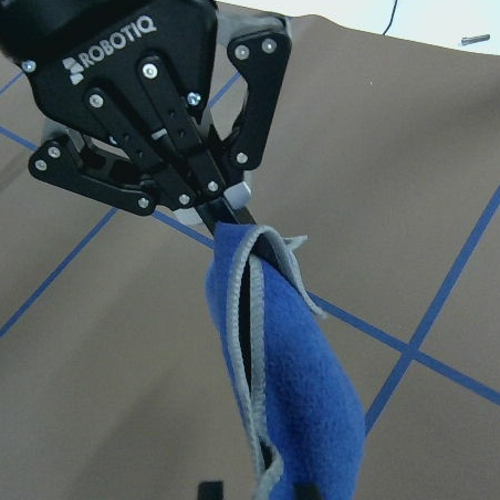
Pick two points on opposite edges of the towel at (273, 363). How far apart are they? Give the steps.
Actual span ~ 3.6 cm
Edge pixels: (229, 374), (331, 350)
Span in pixels = sqrt((331 - 229)**2 + (374 - 350)**2) = 105 px
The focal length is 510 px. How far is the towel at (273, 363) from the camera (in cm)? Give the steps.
Depth = focal length * actual span / span in pixels = 510 * 3.6 / 105 = 17.5 cm
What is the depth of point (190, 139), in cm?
20.8
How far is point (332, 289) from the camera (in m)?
0.532
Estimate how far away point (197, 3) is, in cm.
17.0
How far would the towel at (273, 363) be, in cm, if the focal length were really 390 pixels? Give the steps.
Depth = focal length * actual span / span in pixels = 390 * 3.6 / 105 = 13.4 cm
